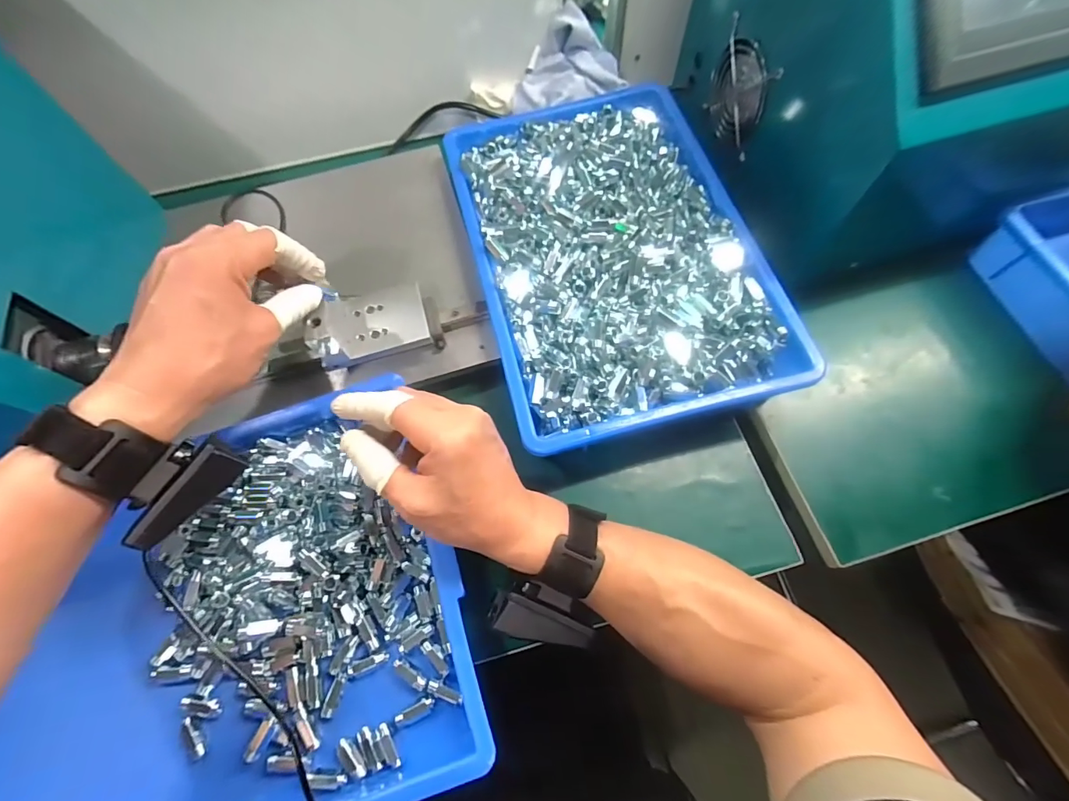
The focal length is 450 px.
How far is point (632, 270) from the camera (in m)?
0.39
